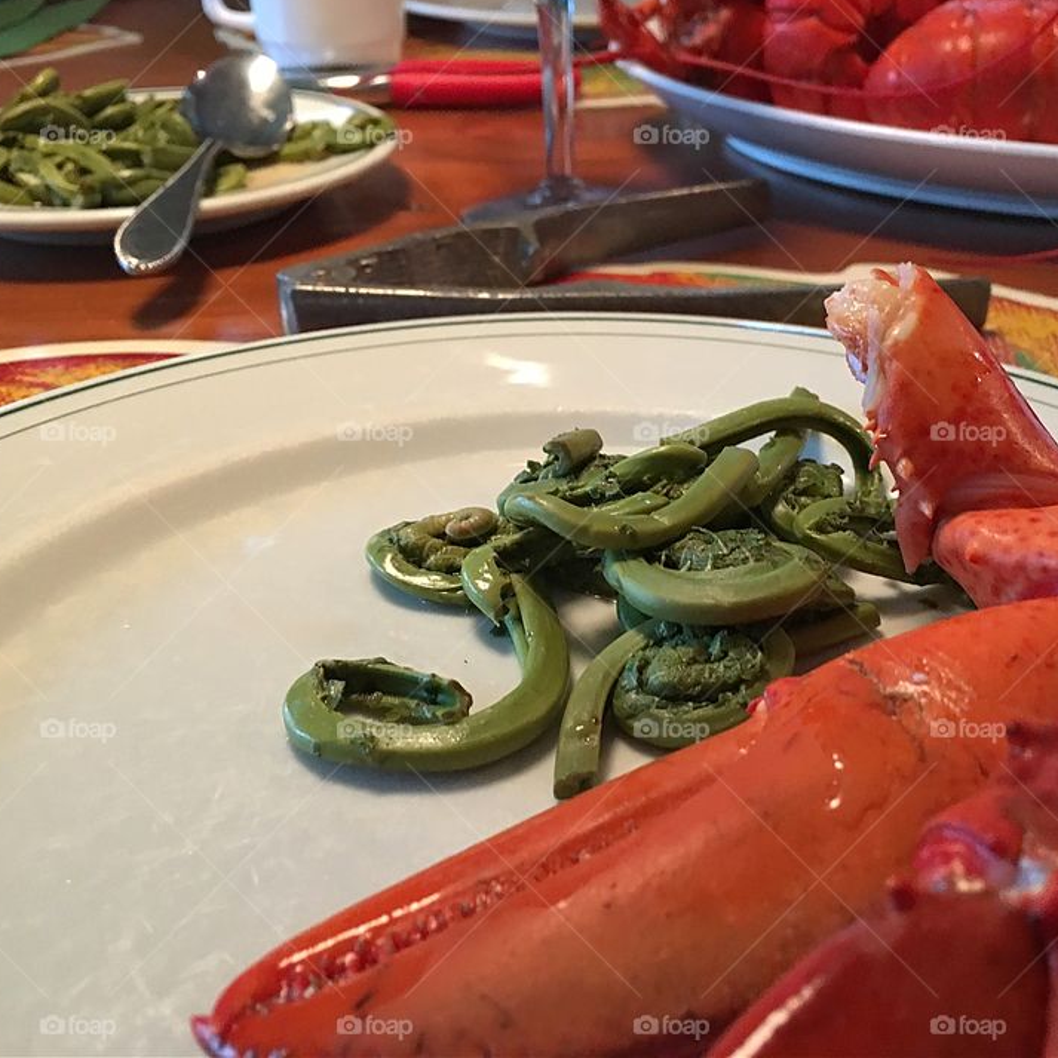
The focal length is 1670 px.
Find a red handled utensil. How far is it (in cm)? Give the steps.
Location: (435, 83)
Endpoints: (290, 83), (577, 77)
Span in pixels = sqrt((577 - 290)^2 + (83 - 77)^2) = 287 px
Physical span: about 11.2 cm
Depth = focal length * physical span / span in pixels = 1670 * 11.2 / 287 = 65.2 cm
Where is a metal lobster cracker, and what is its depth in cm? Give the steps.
Location: (551, 257)
Endpoints: (278, 281), (984, 281)
Span in pixels = 984 - 278 = 706 px
Physical span: about 18.4 cm
Depth = focal length * physical span / span in pixels = 1670 * 18.4 / 706 = 43.5 cm
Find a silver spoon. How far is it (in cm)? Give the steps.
Location: (220, 125)
Endpoints: (128, 270), (270, 60)
Span in pixels = sqrt((270 - 128)^2 + (270 - 60)^2) = 254 px
Physical span: about 7.9 cm
Depth = focal length * physical span / span in pixels = 1670 * 7.9 / 254 = 51.9 cm
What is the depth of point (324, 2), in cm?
63.6
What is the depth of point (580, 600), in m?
0.350
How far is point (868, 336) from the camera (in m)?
0.316
